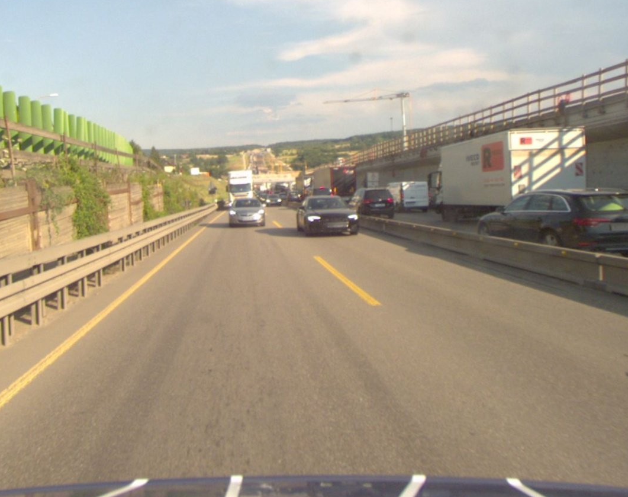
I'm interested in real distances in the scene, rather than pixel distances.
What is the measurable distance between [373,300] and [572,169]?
13.2m

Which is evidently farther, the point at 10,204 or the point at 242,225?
the point at 242,225

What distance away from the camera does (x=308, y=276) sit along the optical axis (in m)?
11.0

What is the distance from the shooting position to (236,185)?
55.1m

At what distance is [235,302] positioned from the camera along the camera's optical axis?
27.8 feet

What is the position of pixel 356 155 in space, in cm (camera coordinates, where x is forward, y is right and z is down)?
(7562, 520, -1298)

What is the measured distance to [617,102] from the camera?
23480 mm

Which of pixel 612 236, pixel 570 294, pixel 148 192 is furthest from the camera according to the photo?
pixel 148 192

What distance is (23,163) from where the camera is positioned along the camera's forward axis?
852cm

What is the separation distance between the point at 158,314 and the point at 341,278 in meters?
4.07

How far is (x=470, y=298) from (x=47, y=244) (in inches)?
281

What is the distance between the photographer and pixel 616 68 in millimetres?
23175

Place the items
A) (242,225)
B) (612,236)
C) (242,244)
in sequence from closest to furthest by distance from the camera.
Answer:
(612,236) < (242,244) < (242,225)

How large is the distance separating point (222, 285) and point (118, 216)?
22.2 feet

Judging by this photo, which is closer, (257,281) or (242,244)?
(257,281)

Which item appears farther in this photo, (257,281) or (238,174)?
(238,174)

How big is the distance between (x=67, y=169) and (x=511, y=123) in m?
27.1

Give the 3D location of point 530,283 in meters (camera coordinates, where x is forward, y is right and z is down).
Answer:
(9.86, 3.54, 0.55)

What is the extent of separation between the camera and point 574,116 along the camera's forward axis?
2627 cm

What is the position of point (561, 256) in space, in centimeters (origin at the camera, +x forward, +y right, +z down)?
(1104, 454, 10)

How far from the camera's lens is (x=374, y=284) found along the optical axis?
1007cm

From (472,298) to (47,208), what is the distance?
7.22 metres

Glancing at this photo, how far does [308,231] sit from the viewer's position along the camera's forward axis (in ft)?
67.1
